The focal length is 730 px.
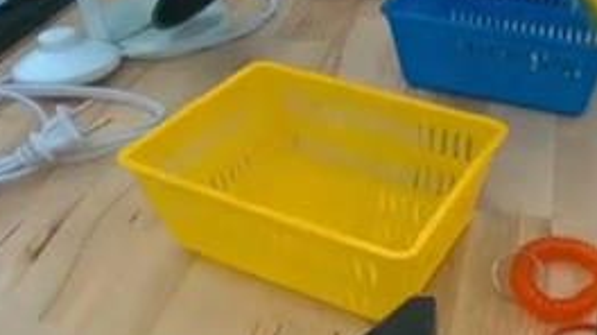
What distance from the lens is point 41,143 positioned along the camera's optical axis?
0.440 metres

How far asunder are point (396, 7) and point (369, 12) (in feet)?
0.412

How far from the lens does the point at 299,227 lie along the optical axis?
30.7 cm

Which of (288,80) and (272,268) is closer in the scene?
(272,268)

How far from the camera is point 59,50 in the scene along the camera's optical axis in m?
0.538

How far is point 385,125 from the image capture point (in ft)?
1.267

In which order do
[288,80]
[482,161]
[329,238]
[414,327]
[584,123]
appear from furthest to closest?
[584,123], [288,80], [482,161], [329,238], [414,327]

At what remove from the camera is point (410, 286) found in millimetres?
309

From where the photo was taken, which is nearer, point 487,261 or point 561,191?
point 487,261

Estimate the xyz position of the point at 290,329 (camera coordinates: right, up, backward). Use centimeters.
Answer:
(-0.2, -7.3, -33.5)

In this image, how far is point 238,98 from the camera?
416 mm

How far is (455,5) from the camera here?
0.559 m

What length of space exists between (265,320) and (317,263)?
0.138 feet

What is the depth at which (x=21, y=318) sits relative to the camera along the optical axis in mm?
360

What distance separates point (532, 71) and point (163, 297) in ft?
0.848

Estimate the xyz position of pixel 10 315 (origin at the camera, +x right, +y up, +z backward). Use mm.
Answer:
(-127, -68, -362)

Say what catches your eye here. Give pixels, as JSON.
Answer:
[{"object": "blue bin", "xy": [500, 30]}]

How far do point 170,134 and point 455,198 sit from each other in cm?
14.8
